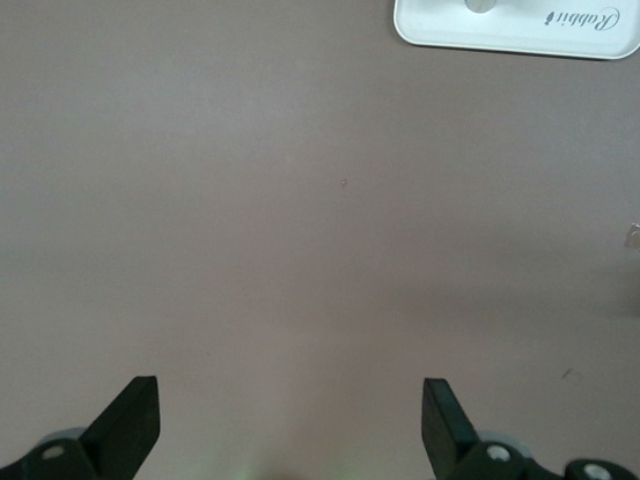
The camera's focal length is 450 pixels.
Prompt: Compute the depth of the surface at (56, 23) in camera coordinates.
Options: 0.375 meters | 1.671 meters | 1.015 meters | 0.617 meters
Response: 0.617 meters

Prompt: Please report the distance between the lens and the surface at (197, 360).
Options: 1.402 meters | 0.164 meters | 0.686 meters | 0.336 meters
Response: 0.686 meters

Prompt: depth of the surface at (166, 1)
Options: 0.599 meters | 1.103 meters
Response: 0.599 meters

